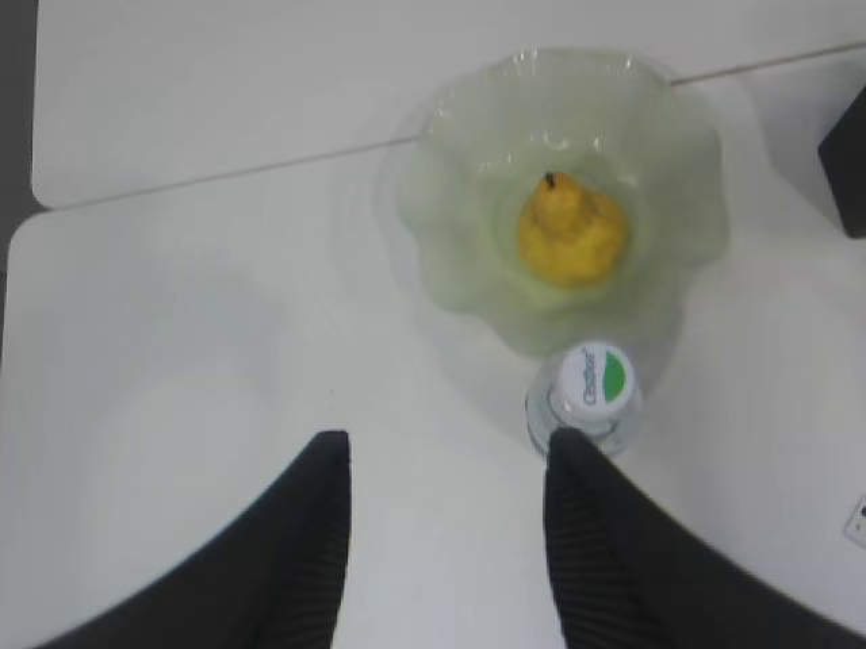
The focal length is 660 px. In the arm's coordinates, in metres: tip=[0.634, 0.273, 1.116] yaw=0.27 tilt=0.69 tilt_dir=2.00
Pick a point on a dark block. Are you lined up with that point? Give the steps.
Dark block: at (843, 148)
Going straight down, the gripper lands at: (504, 507)
Error right in the picture: about 0.233 m
Error up in the picture: about 0.230 m
Picture right, in the arm's axes = (cos(yaw), sin(yaw)) = (cos(0.27), sin(0.27)) = (0.964, 0.267)
Picture up, in the arm's axes = (-sin(yaw), cos(yaw)) = (-0.267, 0.964)
Move = error right * picture right + error up * picture up = 0.233 * (0.964, 0.267) + 0.230 * (-0.267, 0.964) = (0.163, 0.284) m
Target = tip + move = (0.634, 0.273) + (0.163, 0.284) = (0.797, 0.557) m
Length of the move = sqrt(0.163^2 + 0.284^2) = 0.327 m
Lined up (within 0.02 m)? 0.327 >= 0.02, so no
